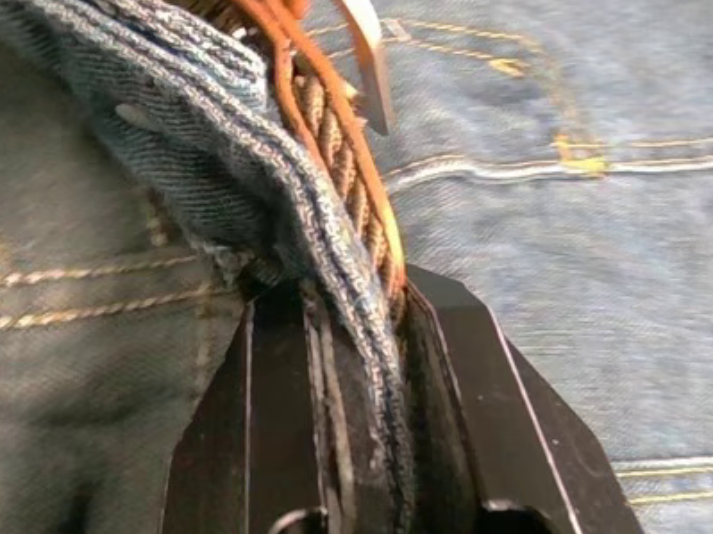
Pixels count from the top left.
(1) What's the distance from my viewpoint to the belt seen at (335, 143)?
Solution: Roughly 8.3 centimeters.
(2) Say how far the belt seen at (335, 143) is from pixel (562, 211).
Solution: Roughly 10.3 centimeters.
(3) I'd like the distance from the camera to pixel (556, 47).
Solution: Roughly 20.7 centimeters.
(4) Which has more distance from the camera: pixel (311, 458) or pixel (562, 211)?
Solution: Pixel (562, 211).
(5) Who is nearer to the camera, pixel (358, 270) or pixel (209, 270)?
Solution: Pixel (358, 270).
